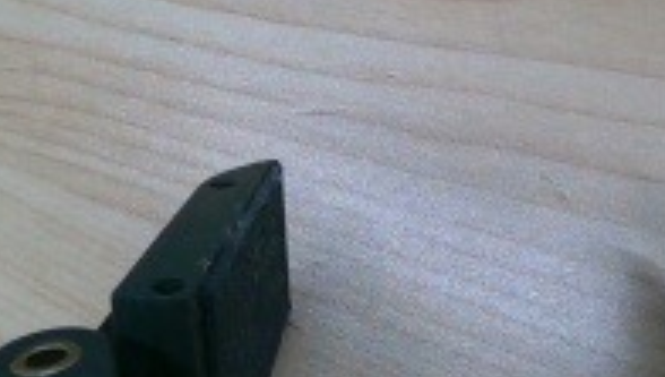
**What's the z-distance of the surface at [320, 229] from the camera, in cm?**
It's about 11.4 centimetres away.

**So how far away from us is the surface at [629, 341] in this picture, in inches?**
About 4.0 inches.

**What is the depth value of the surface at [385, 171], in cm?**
About 11.8 centimetres from the camera.

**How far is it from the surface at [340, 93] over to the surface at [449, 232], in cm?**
About 3.2 centimetres, straight-line.

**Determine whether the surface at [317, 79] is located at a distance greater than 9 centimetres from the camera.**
Yep

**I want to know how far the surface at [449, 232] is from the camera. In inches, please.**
About 4.4 inches.

